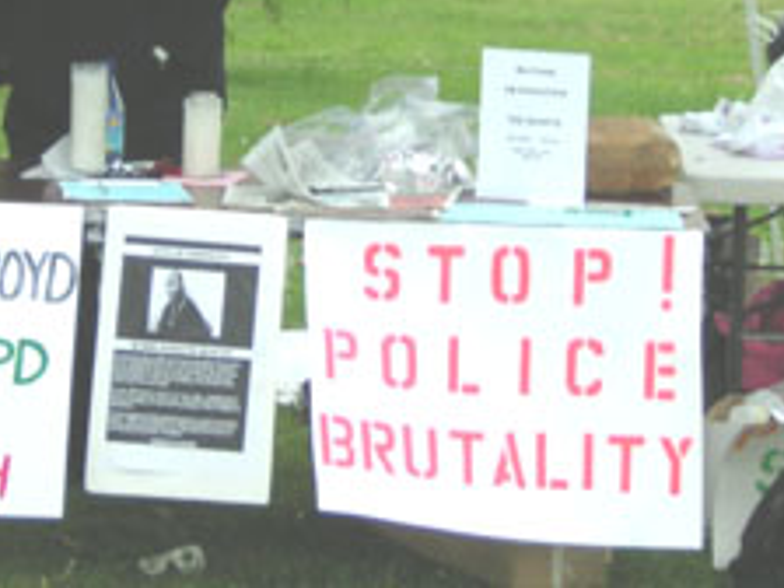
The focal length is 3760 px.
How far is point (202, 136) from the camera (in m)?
7.183
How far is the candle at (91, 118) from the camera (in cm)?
715.0
